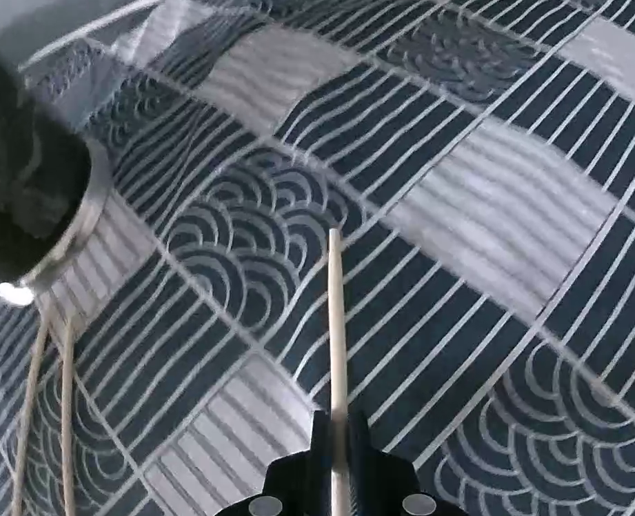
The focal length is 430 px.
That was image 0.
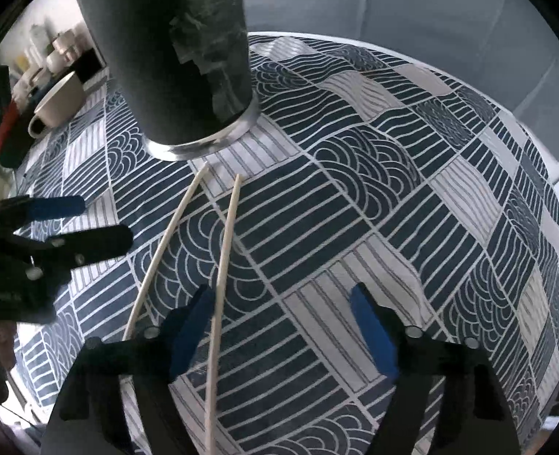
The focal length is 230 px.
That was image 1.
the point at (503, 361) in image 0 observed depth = 134 millimetres
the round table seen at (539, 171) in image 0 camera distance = 162 millimetres
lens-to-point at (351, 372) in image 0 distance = 146 millimetres
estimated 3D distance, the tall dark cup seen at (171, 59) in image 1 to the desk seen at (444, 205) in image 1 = 213 millimetres
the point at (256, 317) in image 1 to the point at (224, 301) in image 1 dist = 21 millimetres
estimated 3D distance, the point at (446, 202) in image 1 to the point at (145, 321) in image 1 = 233 millimetres
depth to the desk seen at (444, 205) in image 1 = 142 millimetres
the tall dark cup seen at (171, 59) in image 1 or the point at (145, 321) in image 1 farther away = the point at (145, 321) in image 1
